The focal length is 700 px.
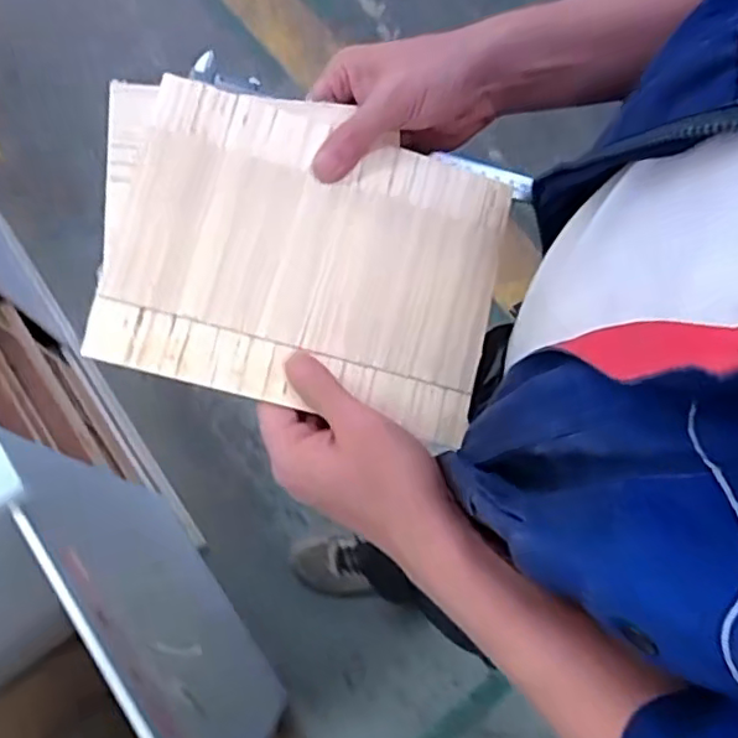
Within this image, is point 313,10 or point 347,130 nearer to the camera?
point 347,130

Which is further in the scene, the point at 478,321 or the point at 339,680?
the point at 339,680

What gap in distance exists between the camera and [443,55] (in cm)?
41.6

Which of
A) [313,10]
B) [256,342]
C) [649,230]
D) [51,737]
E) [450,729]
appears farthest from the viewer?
[313,10]

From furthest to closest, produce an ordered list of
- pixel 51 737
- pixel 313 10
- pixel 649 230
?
1. pixel 313 10
2. pixel 51 737
3. pixel 649 230

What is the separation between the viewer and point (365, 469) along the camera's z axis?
38.2 centimetres

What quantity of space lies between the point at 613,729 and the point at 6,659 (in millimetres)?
1230

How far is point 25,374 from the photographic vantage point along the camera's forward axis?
1.24 m

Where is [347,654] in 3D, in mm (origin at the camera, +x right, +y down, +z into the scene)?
(-43, 566, 1392)

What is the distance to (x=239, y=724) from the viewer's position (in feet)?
3.44

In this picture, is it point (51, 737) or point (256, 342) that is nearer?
point (256, 342)

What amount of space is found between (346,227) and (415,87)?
9.1 centimetres

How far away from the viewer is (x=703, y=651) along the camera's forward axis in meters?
0.23

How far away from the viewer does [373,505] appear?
374 millimetres

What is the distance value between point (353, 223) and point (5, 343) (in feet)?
3.23

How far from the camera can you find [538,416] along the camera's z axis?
34.5 cm

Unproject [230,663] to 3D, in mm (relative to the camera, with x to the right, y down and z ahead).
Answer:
(-220, 468, 1118)

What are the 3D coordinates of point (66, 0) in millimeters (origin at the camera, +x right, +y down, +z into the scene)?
(-811, -987, 1881)

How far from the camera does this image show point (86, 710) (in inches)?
51.30

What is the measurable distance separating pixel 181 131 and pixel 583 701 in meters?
0.38

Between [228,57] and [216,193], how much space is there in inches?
62.33

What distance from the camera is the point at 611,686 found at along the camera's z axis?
33.3cm

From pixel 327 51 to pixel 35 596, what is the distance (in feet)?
4.80
